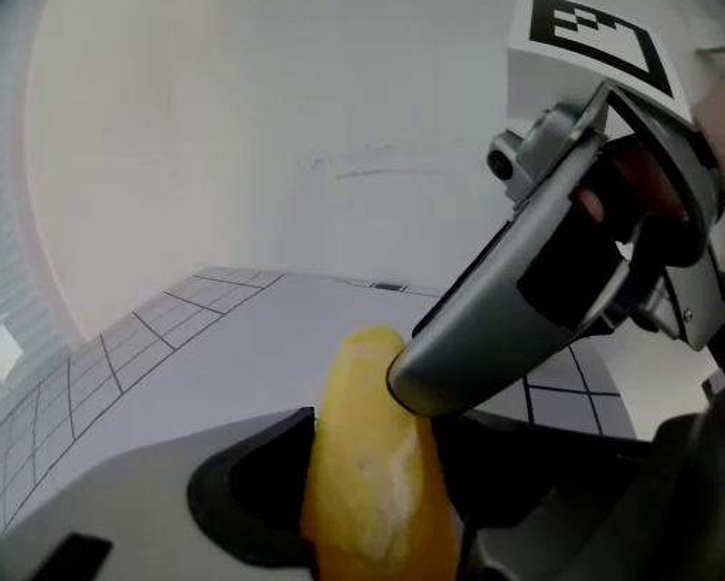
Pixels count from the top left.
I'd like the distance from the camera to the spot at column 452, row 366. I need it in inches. 2.0 inches
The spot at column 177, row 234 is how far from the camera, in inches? 12.9 inches
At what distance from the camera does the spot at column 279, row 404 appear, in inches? 4.8 inches
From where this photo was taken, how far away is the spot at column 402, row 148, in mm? 189 millimetres
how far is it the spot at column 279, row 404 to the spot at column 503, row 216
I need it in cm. 24.5 centimetres
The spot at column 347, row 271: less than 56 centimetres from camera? Yes
